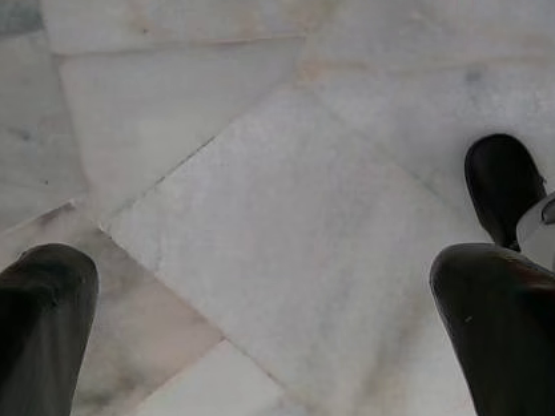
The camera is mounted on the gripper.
- How far back from the lens is the spot at pixel (167, 124)? A rough figure will do. Answer in a sentence.
- The estimated depth of the spot at pixel (167, 124) from the camera is 0.70 meters.
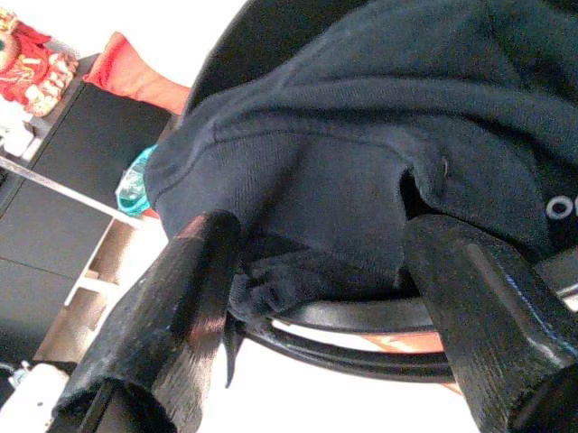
- How far back from the lens is the spot at pixel (45, 133)? A rough figure will do. Answer in a sentence.
- The estimated depth of the spot at pixel (45, 133) from the camera is 1.11 meters.
